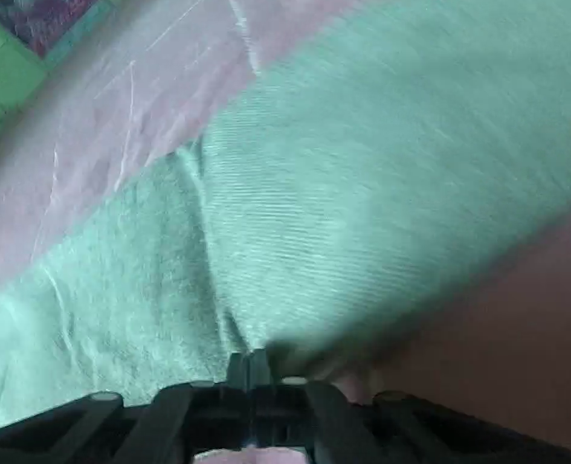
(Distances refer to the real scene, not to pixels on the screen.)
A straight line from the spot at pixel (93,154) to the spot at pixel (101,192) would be 9 centimeters long.
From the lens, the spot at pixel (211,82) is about 34 centimeters away.
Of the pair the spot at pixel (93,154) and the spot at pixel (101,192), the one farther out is the spot at pixel (93,154).
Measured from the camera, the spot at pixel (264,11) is 36 centimeters away.
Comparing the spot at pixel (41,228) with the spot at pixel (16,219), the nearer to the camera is the spot at pixel (41,228).
